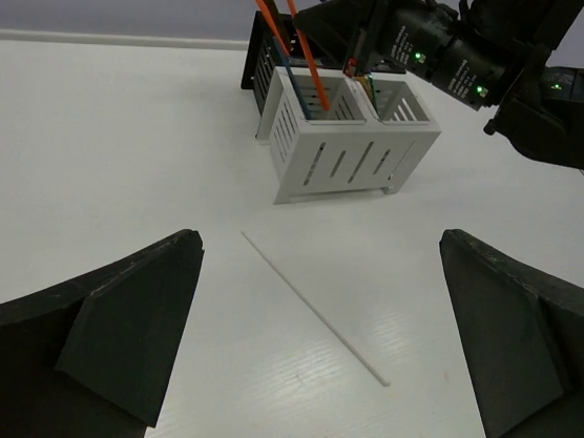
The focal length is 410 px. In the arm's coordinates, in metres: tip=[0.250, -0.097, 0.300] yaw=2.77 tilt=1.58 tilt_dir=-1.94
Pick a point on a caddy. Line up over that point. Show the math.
Caddy: at (350, 161)
Where the gripper would land: (225, 408)
Offset right in the image ≈ 0.095 m
Offset up in the image ≈ 0.259 m
Image right, in the arm's axes = (cos(yaw), sin(yaw)) = (cos(2.77), sin(2.77)) = (-0.932, 0.363)
Image up, in the arm's axes = (-sin(yaw), cos(yaw)) = (-0.363, -0.932)
Move = offset right * image right + offset up * image up = 0.095 * (-0.932, 0.363) + 0.259 * (-0.363, -0.932) = (-0.183, -0.207) m
Target = tip + move = (0.250, -0.097) + (-0.183, -0.207) = (0.067, -0.304) m
Distance to move = sqrt((-0.183)^2 + (-0.207)^2) = 0.276 m
Lined up before moving (within 0.02 m)? 0.276 >= 0.02, so no
